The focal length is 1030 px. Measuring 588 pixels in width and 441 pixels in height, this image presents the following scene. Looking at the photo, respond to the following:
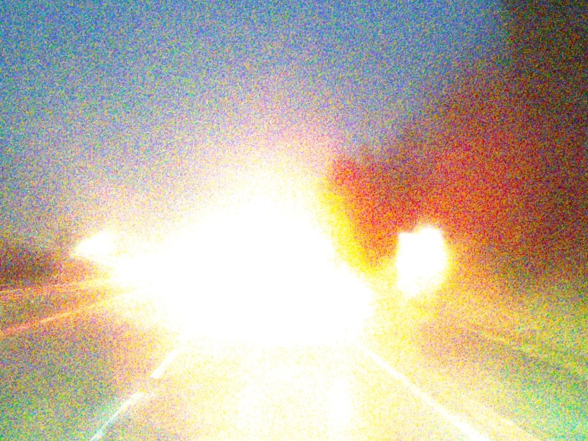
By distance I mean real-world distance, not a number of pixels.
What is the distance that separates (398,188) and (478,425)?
1193 inches

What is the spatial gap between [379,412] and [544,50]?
56.8 ft

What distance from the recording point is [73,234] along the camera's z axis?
117 feet

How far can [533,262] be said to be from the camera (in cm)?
3506

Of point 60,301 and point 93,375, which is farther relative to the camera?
point 60,301

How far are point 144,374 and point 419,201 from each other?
27037mm

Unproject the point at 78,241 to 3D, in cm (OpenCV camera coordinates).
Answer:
(-745, 70, 3562)

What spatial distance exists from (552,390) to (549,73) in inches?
700

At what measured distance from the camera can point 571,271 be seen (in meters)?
27.8

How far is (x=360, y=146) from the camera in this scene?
40.2 m

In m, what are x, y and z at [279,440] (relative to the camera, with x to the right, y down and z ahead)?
(-0.13, 1.85, 9.03)

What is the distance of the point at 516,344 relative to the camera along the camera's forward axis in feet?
66.6

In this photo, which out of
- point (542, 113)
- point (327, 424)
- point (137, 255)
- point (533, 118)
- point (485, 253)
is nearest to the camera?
point (327, 424)

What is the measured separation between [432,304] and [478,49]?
31.3 ft

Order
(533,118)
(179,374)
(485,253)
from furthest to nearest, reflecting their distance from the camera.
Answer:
(485,253) → (533,118) → (179,374)

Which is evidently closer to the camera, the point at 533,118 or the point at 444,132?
the point at 533,118

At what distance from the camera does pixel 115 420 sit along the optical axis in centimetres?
1006

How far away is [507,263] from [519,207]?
2.01 m

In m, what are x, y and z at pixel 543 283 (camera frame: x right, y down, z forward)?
(6.91, 1.66, 28.44)

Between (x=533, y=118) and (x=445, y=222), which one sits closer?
(x=533, y=118)

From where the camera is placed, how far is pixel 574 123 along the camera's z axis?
30.5 meters

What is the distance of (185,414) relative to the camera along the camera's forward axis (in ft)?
33.3

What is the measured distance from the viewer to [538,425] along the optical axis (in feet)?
30.1
